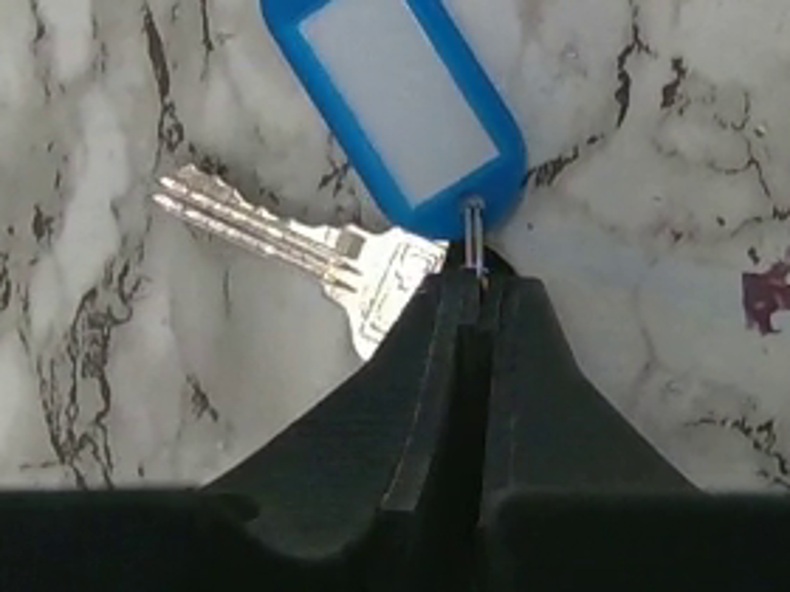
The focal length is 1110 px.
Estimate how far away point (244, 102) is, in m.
0.159
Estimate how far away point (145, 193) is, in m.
0.163
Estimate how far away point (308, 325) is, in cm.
16.2
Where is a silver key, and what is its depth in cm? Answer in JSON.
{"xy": [368, 272], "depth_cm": 15.9}
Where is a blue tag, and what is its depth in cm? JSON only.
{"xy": [424, 125], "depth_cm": 15.0}
